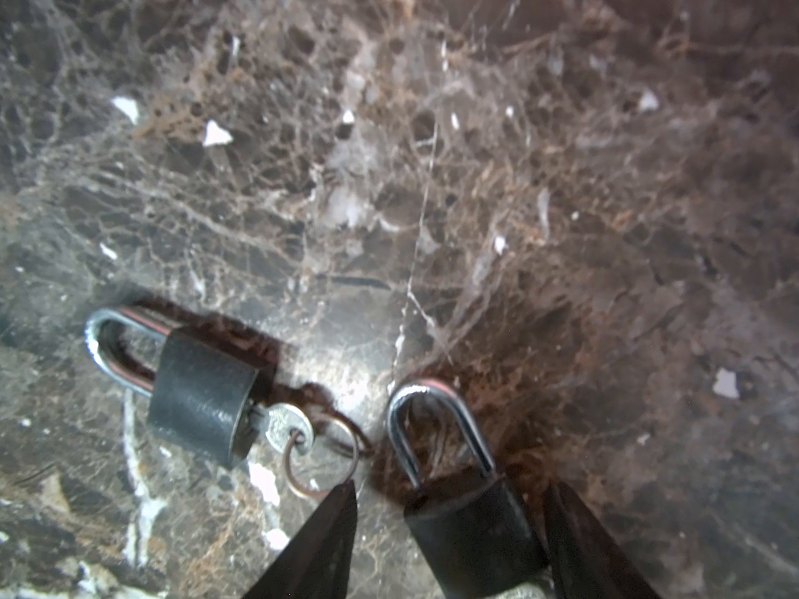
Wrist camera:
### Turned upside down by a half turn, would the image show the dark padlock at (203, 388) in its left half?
no

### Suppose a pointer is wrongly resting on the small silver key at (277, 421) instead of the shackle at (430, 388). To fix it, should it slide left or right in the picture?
right

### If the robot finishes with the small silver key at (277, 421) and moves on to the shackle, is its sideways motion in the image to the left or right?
right

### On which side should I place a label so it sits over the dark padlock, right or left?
left

